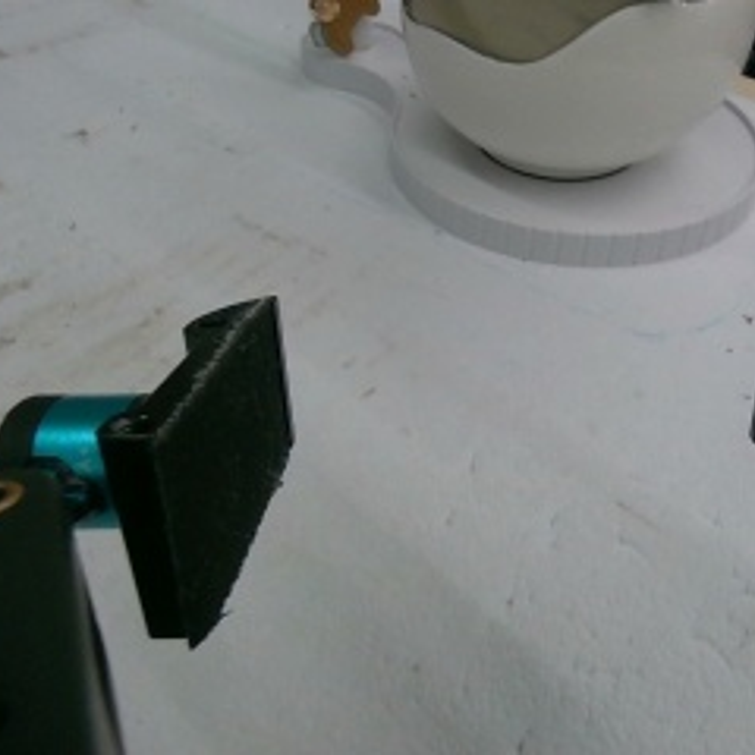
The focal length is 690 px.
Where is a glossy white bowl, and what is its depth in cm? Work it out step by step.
Location: (577, 114)
Endpoints: (429, 99), (731, 84)
Size in pixels = √((731 - 429)² + (99 - 84)²) = 302 px
True size ≈ 11.1 cm
Distance = focal length × true size / size in pixels = 690 × 11.1 / 302 = 25.4 cm
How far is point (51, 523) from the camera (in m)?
0.065
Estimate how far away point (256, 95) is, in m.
0.356
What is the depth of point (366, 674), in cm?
15.8
